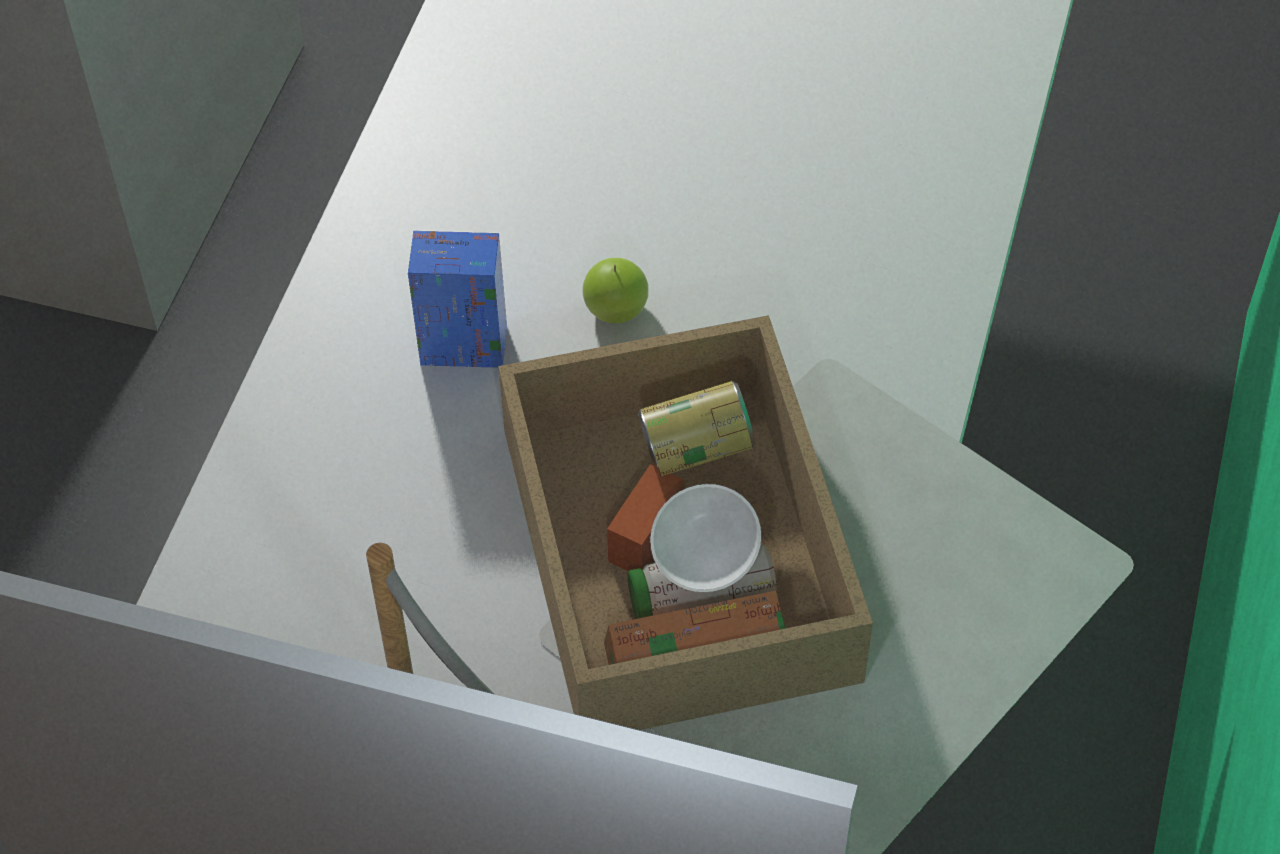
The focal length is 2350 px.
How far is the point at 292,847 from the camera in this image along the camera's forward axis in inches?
83.21

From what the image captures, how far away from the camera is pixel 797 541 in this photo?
99.51 inches

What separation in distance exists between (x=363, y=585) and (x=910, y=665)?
0.58m

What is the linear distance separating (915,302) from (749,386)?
23.8 centimetres

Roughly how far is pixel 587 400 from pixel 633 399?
5.4cm

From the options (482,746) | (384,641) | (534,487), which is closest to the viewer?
(482,746)

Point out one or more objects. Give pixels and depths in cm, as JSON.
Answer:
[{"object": "bowl", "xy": [705, 538], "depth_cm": 244.1}, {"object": "box", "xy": [458, 298], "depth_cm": 257.3}]

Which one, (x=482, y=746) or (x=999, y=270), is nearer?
(x=482, y=746)

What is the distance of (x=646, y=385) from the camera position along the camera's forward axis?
258.8cm

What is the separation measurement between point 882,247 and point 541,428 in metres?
0.48

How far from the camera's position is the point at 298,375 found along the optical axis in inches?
105.09

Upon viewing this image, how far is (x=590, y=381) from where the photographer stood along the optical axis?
2558mm

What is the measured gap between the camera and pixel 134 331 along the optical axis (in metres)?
3.67

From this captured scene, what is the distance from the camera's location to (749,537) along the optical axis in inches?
95.44

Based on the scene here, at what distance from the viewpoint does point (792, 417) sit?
247.9 centimetres

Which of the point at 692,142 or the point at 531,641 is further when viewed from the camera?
the point at 692,142

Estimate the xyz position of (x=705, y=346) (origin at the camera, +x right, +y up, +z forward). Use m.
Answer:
(0.071, 0.087, 2.555)

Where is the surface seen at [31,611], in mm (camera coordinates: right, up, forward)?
(-485, -147, 1875)
